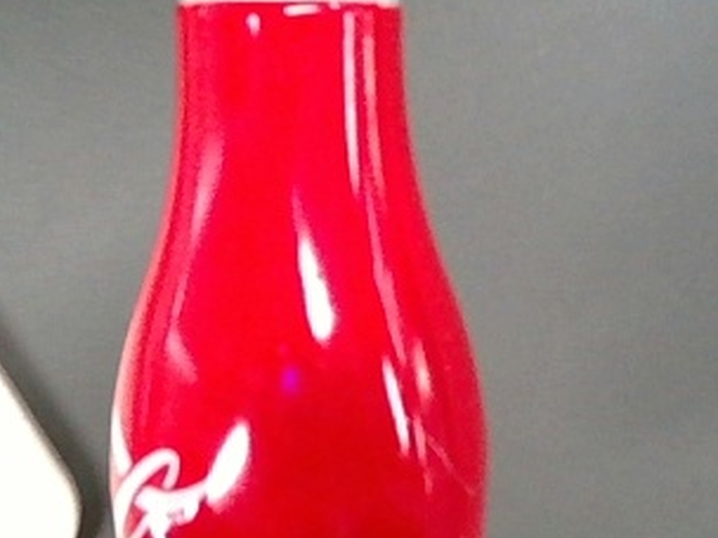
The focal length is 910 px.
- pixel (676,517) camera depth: 38.3 cm.
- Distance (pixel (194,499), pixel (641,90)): 29.2 cm.
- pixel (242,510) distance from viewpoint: 10.3 cm.
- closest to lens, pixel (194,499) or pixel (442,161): Pixel (194,499).
